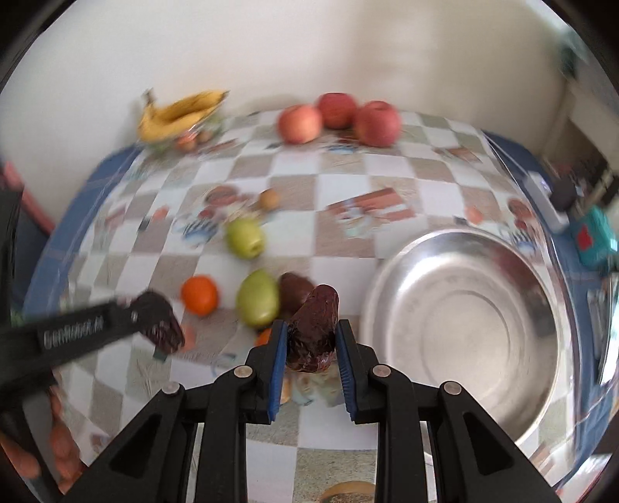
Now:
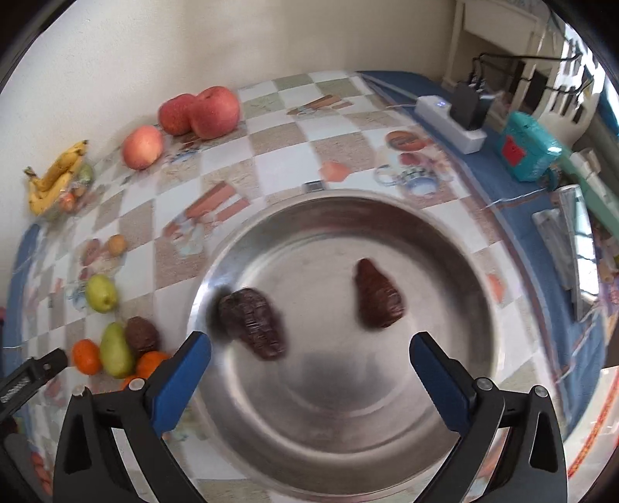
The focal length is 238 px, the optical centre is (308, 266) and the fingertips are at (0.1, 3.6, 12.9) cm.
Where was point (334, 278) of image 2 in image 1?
[468, 295]
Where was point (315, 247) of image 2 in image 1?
[461, 268]
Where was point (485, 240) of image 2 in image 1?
[557, 300]
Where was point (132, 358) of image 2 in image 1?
[277, 309]
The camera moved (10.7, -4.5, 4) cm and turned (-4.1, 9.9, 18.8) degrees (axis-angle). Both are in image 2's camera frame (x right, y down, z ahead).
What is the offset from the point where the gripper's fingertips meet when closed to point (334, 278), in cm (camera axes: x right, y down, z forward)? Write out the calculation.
Same point in image 1: (468, 295)
Lens distortion: too large to triangulate
Depth ≈ 18.8 cm
Right of the camera = (x - centre x) * depth / focal length = (334 - 308) * 18.8 / 238 = 2.1 cm
Down from the camera = (y - centre y) * depth / focal length = (278 - 266) * 18.8 / 238 = 0.9 cm
Offset = (right, down, depth) - fingertips = (2.1, 0.9, 18.8) - (0.1, 3.6, 12.9) = (2.0, -2.7, 5.9) cm
Between the fingers? no
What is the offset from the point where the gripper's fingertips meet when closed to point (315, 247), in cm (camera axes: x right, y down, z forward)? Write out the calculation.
Same point in image 1: (461, 268)
Lens distortion: too large to triangulate
Depth ≈ 19.7 cm
Right of the camera = (x - centre x) * depth / focal length = (315 - 308) * 19.7 / 238 = 0.6 cm
Down from the camera = (y - centre y) * depth / focal length = (247 - 266) * 19.7 / 238 = -1.6 cm
Offset = (right, down, depth) - fingertips = (0.6, -1.6, 19.7) - (0.1, 3.6, 12.9) = (0.5, -5.2, 6.8) cm
Between the fingers? no
